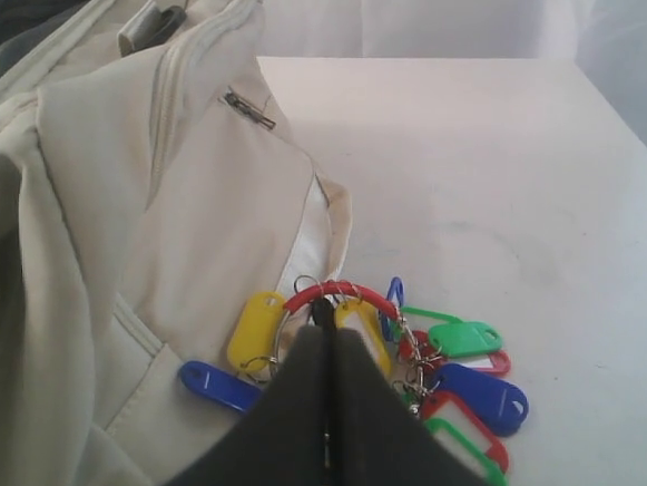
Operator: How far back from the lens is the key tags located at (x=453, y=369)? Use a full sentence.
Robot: The key tags located at (x=453, y=369) is at a depth of 29.5cm.
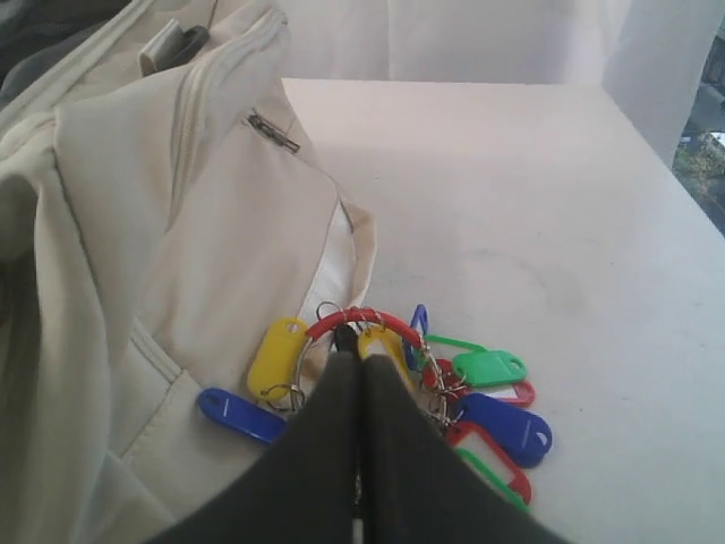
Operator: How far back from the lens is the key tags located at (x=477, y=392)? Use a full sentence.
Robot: The key tags located at (x=477, y=392) is at a depth of 30.1cm.
